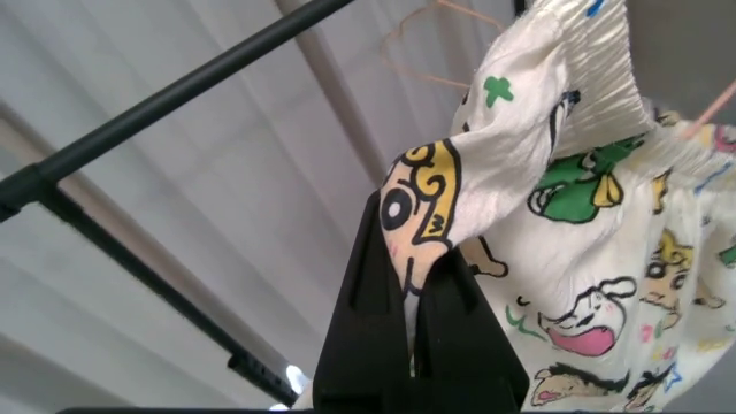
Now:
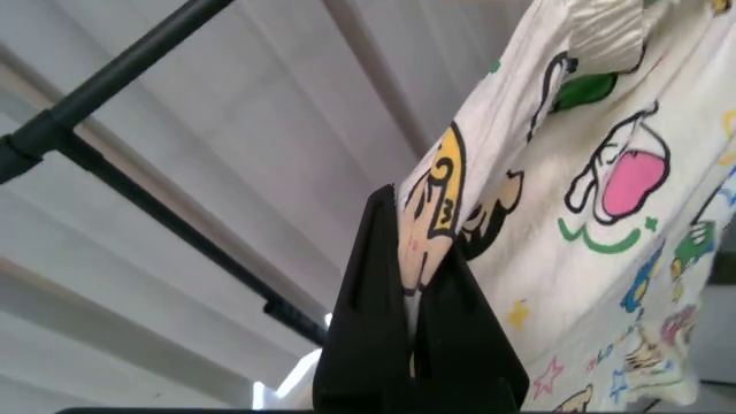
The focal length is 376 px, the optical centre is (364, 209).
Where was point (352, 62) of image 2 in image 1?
[331, 121]
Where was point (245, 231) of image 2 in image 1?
[212, 278]
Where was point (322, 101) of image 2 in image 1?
[300, 156]
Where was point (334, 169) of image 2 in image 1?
[306, 220]
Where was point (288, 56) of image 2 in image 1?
[270, 113]
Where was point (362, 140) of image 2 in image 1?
[336, 194]
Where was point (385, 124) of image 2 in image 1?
[359, 180]
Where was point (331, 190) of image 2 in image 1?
[303, 240]
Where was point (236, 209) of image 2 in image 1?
[205, 256]
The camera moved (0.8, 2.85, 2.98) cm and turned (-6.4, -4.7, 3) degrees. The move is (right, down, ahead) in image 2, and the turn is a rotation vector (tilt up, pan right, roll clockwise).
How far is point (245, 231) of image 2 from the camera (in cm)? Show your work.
Match in image 1: (212, 278)
Lens distortion: small
Without the rotation = (212, 278) rotated by (6.4, 4.7, -3) degrees = (251, 241)
Disparity in y = 241 - 231 = 10 px
Pixels from centre = 241 - 209 = 32 px
Depth = (focal length * move down - pixels from centre * move ahead) / disparity = (376 * 2.85 - 32 * 2.98) / 10 = (1071.6 - 95.36) / 10 = 976.24 / 10 = 97.6 cm
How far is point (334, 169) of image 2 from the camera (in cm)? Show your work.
Match in image 1: (306, 220)
Lens distortion: small
Without the rotation = (306, 220) rotated by (6.4, 4.7, -3) degrees = (337, 180)
Disparity in y = 180 - 169 = 11 px
Pixels from centre = 180 - 209 = -29 px
Depth = (focal length * move down - pixels from centre * move ahead) / disparity = (376 * 2.85 - (-29) * 2.98) / 11 = (1071.6 - (-86.42)) / 11 = 1158.02 / 11 = 105.3 cm
